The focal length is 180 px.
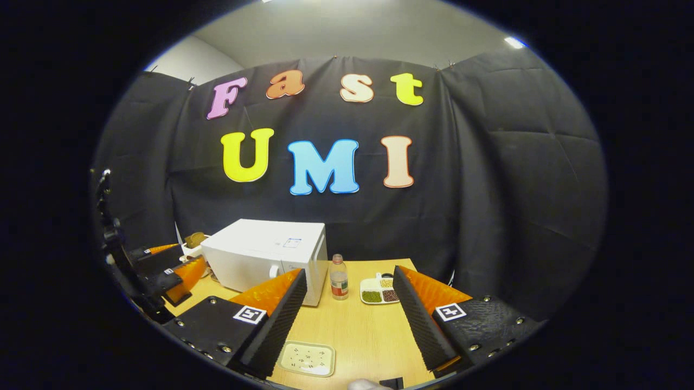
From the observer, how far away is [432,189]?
87.6 cm

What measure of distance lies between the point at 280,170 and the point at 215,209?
19.70 inches

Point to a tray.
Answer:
(307, 358)

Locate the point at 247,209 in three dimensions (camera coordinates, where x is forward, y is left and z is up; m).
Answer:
(0.836, 0.547, -0.067)

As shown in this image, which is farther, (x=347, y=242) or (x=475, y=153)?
(x=347, y=242)

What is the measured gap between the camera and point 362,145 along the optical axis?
2.706ft

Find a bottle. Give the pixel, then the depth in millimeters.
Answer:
(340,284), 496 millimeters

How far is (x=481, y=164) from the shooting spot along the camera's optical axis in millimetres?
604

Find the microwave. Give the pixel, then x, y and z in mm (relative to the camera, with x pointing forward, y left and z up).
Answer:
[261, 260], at (416, 242, -195)

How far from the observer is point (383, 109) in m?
0.79

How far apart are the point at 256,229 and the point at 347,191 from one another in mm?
474

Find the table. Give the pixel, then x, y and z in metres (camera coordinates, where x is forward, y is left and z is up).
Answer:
(353, 330), at (0.374, -0.017, -0.444)

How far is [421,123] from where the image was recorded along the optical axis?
0.81 meters

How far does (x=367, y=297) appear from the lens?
0.52 metres

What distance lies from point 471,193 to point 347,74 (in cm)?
96.4

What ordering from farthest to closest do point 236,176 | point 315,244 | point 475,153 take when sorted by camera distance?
point 236,176
point 475,153
point 315,244

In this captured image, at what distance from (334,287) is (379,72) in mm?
1213

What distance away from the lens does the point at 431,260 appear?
94.0 centimetres

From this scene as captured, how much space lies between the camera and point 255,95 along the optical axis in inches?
28.15

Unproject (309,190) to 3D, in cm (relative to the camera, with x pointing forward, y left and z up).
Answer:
(84.7, 19.0, 4.6)

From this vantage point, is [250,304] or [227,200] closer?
[250,304]
